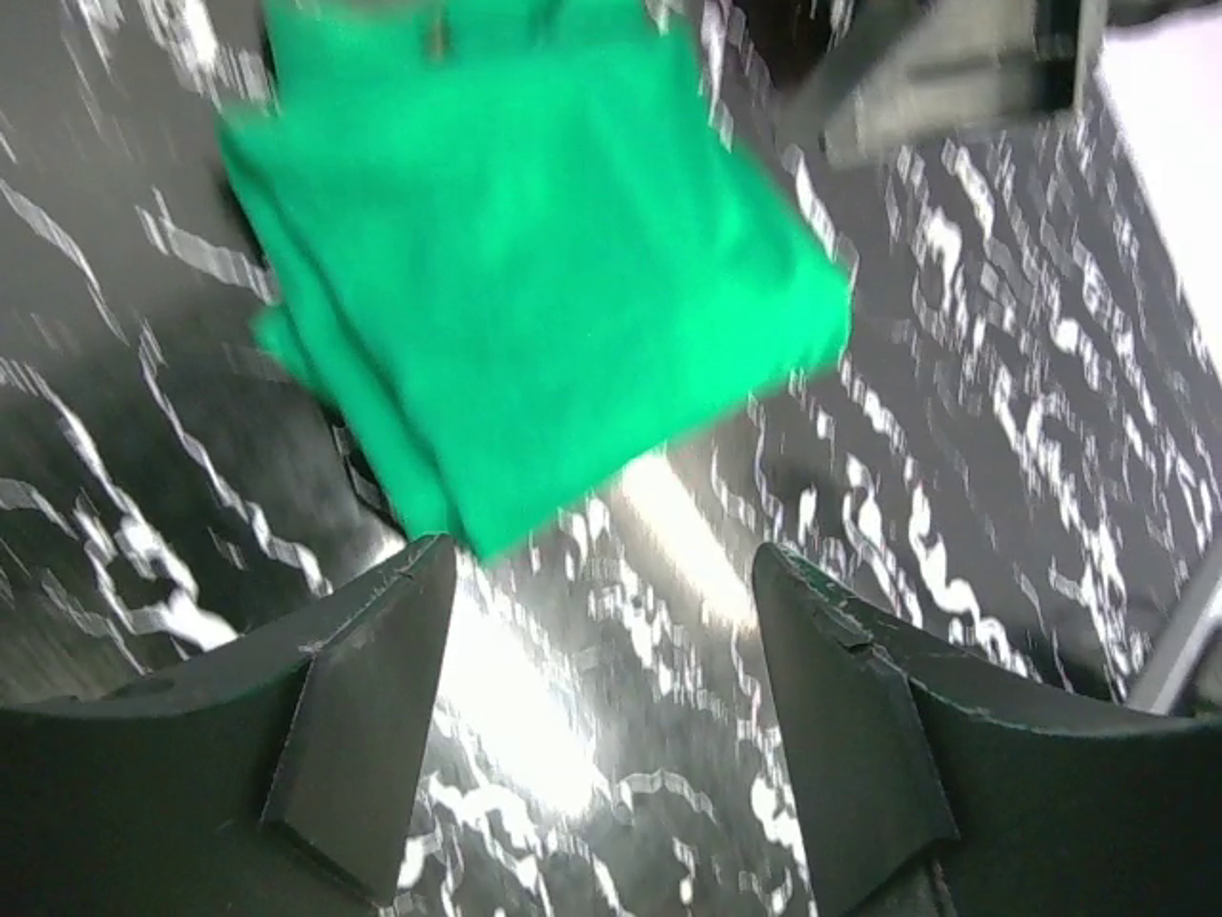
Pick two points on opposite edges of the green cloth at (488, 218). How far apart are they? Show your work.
True size ~ 20.8 cm
Edge pixels: (264, 347), (700, 98)
Size in pixels = sqrt((700 - 264)**2 + (347 - 98)**2) = 502 px
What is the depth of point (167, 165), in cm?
25.5
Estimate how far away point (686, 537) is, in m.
0.352
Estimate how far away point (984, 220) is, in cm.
48.6
